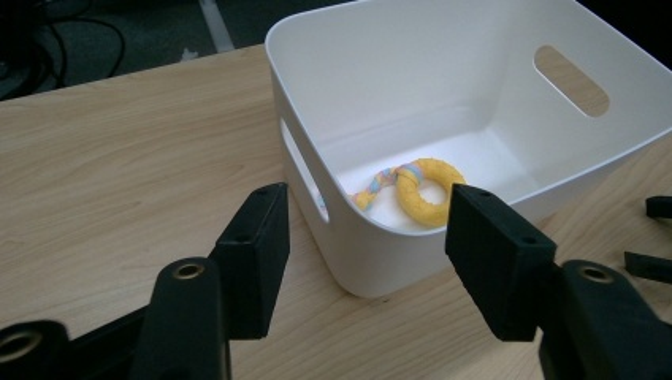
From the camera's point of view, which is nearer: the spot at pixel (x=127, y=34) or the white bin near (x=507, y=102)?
the white bin near (x=507, y=102)

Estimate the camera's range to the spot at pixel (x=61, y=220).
297mm

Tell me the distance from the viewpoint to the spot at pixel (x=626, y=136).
274mm

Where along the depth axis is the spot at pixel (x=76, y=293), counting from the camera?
267mm

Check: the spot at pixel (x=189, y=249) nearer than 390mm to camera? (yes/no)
yes

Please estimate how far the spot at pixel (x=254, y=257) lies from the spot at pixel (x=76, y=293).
278mm

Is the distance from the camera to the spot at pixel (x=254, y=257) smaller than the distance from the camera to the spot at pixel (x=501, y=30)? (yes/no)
yes

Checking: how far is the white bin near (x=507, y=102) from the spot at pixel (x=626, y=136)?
115mm

